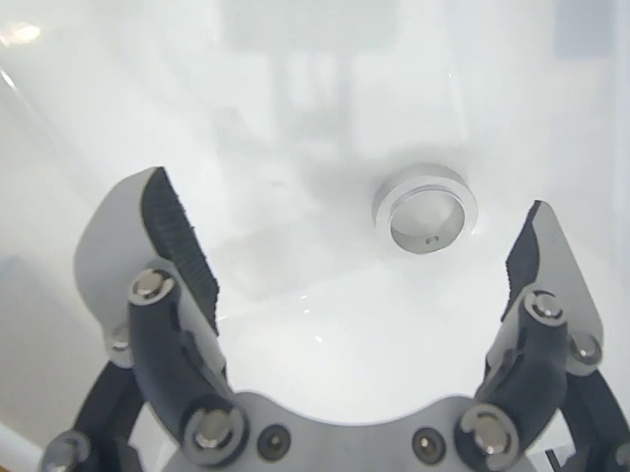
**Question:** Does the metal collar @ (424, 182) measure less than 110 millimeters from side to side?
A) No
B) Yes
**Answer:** B) Yes

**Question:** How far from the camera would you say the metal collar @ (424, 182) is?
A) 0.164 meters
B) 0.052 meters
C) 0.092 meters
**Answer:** A) 0.164 meters

